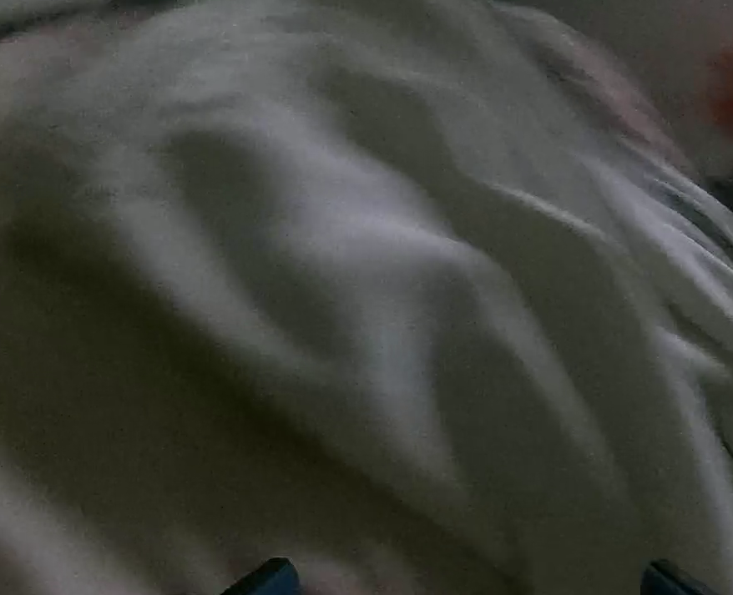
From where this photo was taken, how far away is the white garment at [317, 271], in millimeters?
179 millimeters
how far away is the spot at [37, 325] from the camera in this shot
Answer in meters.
0.163 meters
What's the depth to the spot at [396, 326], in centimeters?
19.5 centimeters
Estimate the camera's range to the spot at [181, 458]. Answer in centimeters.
16.8 centimeters
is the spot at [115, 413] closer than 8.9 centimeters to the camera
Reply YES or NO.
NO
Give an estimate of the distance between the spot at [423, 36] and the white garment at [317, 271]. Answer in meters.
0.199 meters
